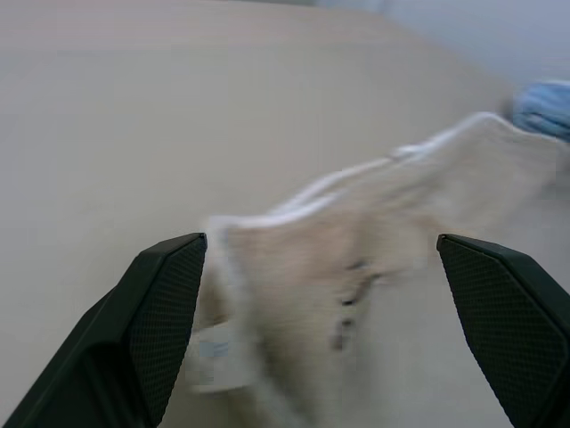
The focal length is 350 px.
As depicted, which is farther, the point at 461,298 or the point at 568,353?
the point at 461,298

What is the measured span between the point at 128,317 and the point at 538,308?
74 mm

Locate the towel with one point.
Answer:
(298, 276)

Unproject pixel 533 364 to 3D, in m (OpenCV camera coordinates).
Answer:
(0.046, 0.027, 0.064)

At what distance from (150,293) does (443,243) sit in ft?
0.27

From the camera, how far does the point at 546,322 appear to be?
0.203 ft

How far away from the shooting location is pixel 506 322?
7.2cm

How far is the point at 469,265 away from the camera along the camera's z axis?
8.8cm

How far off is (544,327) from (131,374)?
0.07 meters

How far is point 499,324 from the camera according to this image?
7.4cm

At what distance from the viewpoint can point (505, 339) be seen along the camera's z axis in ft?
0.23

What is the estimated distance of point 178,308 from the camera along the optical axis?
0.08m

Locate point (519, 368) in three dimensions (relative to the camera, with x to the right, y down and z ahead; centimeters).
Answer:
(4.6, 3.0, 6.7)

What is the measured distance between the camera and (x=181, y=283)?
8.2cm

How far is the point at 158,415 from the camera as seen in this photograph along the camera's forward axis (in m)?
0.07
